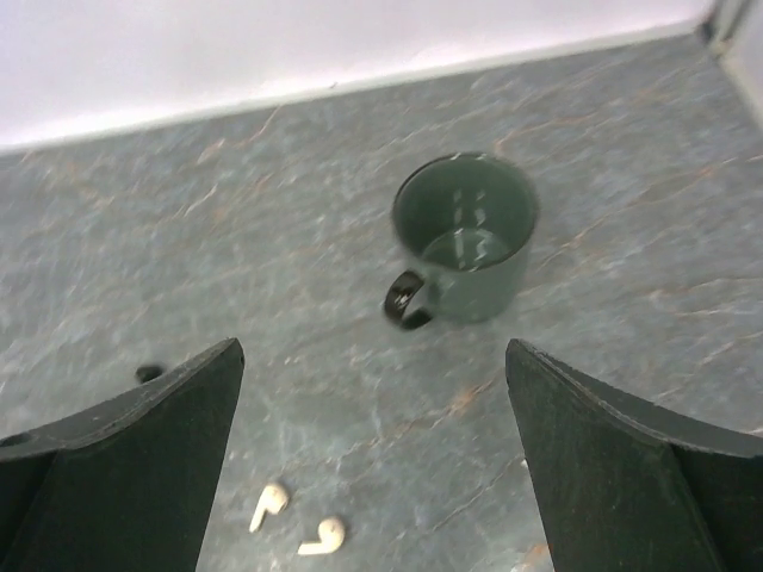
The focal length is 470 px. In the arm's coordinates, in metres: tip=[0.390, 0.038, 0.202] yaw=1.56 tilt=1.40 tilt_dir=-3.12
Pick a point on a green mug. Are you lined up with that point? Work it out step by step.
Green mug: at (465, 238)
Where the gripper would land if lowered straight down: (425, 458)
Error right in the picture ≈ 0.042 m
Error up in the picture ≈ 0.155 m
Picture right, in the arm's axes = (cos(yaw), sin(yaw)) = (cos(1.56), sin(1.56)) = (0.011, 1.000)
Picture up, in the arm's axes = (-sin(yaw), cos(yaw)) = (-1.000, 0.011)
Move = error right × picture right + error up × picture up = 0.042 × (0.011, 1.000) + 0.155 × (-1.000, 0.011) = (-0.155, 0.044) m
Goal = tip + move = (0.390, 0.038) + (-0.155, 0.044) = (0.235, 0.082) m
Distance to move = √((-0.155)² + 0.044²) = 0.161 m
Lined up (within 0.02 m)? 0.161 ≥ 0.02, so no
